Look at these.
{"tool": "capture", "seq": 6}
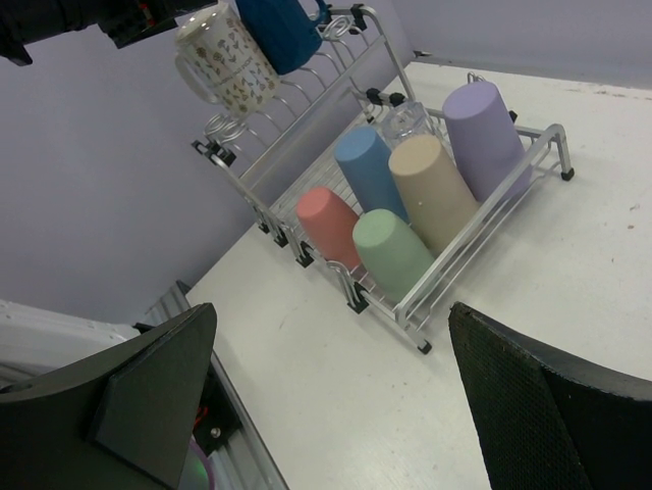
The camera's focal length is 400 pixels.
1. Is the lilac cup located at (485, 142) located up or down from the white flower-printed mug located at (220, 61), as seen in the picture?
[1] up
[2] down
[2]
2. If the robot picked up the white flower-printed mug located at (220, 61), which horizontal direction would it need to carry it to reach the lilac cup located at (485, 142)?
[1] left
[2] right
[2]
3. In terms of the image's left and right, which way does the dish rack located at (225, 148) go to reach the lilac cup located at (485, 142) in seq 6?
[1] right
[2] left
[1]
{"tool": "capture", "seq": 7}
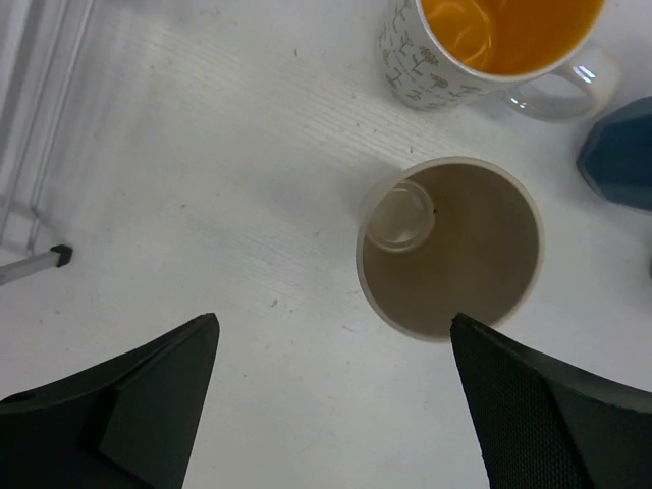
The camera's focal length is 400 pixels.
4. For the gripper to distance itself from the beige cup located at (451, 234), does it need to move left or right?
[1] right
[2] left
[2]
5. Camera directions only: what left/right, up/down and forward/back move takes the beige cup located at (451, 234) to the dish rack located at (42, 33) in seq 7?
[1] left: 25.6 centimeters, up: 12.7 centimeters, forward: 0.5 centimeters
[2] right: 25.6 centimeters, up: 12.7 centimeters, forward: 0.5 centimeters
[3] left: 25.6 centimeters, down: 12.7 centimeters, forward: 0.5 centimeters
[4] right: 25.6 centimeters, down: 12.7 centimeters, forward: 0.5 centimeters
[1]
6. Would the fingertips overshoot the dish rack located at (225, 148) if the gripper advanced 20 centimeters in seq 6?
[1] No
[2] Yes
[1]
